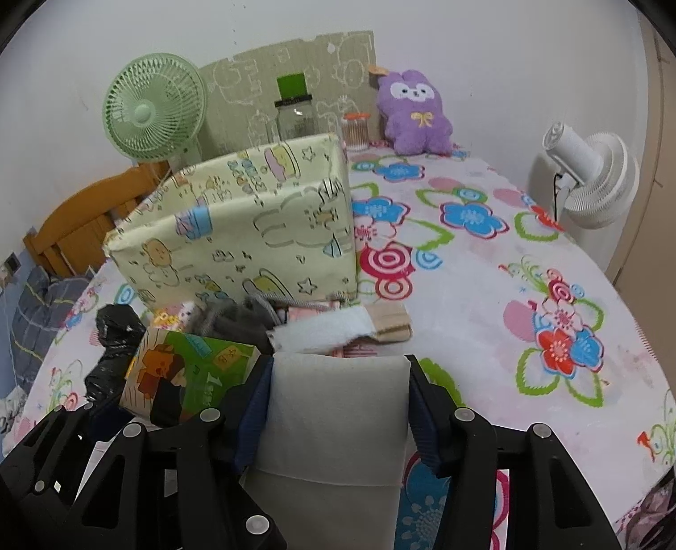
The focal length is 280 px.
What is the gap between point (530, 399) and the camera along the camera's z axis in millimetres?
124

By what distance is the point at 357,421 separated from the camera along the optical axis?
0.088 metres

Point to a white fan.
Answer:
[593,178]

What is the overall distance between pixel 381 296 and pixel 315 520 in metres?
0.163

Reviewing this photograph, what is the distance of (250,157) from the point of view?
27.2 centimetres

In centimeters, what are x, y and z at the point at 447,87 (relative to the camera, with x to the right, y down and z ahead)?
(25.6, -44.6, 50.1)

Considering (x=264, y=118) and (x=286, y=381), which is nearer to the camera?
(x=286, y=381)

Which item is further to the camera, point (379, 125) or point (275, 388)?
point (379, 125)

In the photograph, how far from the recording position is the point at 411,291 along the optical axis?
20.8cm

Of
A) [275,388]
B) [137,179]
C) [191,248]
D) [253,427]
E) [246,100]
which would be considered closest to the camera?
[253,427]

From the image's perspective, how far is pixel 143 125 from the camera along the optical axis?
0.329 meters

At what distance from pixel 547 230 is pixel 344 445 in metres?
0.314

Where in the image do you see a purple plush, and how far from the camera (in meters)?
(415, 111), 0.438 meters

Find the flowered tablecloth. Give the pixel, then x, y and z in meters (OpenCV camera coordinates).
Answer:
(473, 298), at (0.104, 0.017, 0.193)

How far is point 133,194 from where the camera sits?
1.945 ft

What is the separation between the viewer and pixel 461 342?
16.7 cm

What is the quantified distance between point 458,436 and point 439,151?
0.514 m

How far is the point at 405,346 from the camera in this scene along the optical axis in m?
0.172

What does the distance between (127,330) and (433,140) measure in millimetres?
540

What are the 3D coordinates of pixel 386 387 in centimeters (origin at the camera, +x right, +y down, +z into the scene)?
(1.7, 4.0, 9.2)
